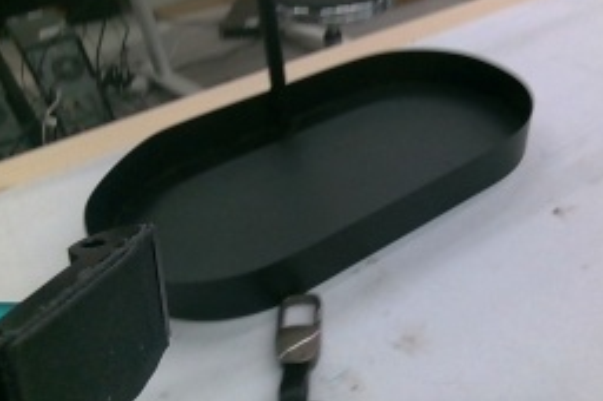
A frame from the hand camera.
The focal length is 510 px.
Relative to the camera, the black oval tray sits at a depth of 0.34 meters.
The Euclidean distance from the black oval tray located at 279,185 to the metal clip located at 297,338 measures 0.13 meters.
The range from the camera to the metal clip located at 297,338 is 0.24 meters.
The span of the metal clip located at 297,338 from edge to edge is 0.02 meters.
